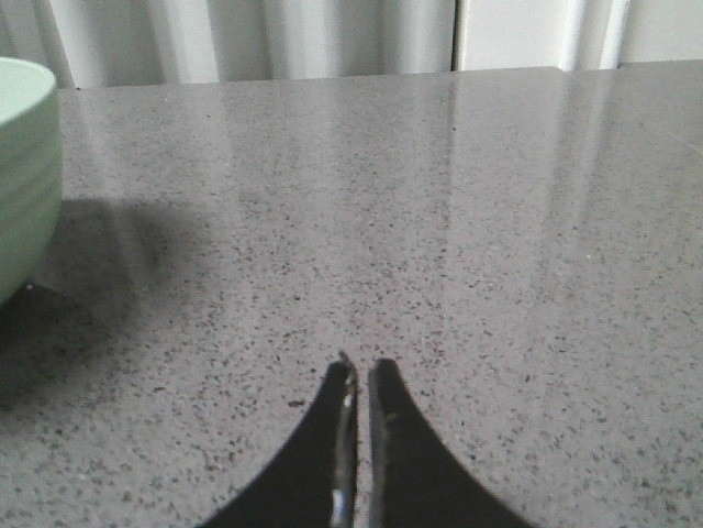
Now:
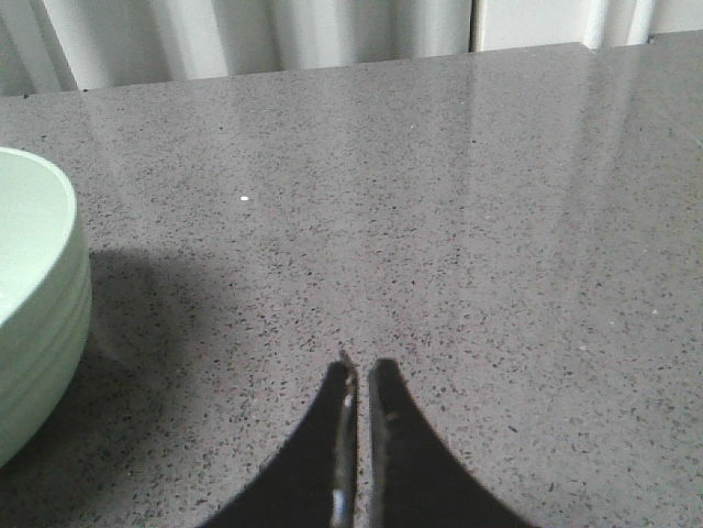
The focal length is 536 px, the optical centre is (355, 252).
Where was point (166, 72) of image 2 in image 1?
[160, 78]
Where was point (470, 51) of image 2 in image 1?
[452, 69]
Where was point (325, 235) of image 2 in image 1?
[305, 191]
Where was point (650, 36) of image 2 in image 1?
[620, 64]
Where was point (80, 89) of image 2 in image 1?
[74, 87]
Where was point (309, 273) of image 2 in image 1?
[287, 219]
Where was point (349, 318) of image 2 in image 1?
[325, 250]
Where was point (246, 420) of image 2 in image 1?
[212, 324]
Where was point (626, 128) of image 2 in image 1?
[599, 122]
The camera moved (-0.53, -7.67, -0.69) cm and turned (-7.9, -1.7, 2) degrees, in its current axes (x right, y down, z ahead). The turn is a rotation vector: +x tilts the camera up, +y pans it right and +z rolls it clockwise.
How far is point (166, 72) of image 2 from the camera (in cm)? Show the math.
Same point in image 1: (160, 78)
Lens distortion: small
Corrected for the turn = (160, 78) rotated by (7.9, 1.7, -2) degrees = (160, 2)
Shift in y = 2 - 72 = -70 px
Pixels from centre = 2 - 252 = -250 px
Depth = (focal length * move down - pixels from centre * move ahead) / shift = (536 * (-7.67) - (-250) * (-0.69)) / (-70) = (-4111.12 - 172.5) / (-70) = -4283.62 / (-70) = 61.2 cm
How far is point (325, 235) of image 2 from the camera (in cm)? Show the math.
Same point in image 1: (305, 191)
Lens distortion: small
Corrected for the turn = (305, 191) rotated by (7.9, 1.7, -2) degrees = (316, 116)
Shift in y = 116 - 235 = -119 px
Pixels from centre = 116 - 252 = -136 px
Depth = (focal length * move down - pixels from centre * move ahead) / shift = (536 * (-7.67) - (-136) * (-0.69)) / (-119) = (-4111.12 - 93.84) / (-119) = -4204.96 / (-119) = 35.3 cm
